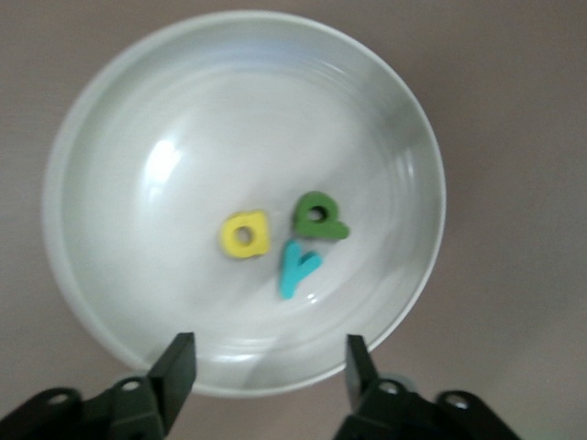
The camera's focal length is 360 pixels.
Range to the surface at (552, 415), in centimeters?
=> About 29.4 cm from the camera.
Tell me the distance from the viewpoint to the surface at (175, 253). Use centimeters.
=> 19.4 cm.
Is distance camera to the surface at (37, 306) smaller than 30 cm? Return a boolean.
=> true
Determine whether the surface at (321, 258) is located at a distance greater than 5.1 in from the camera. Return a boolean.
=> true
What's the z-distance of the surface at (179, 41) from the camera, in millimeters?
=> Depth: 154 mm.
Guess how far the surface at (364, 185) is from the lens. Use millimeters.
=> Approximately 204 mm.
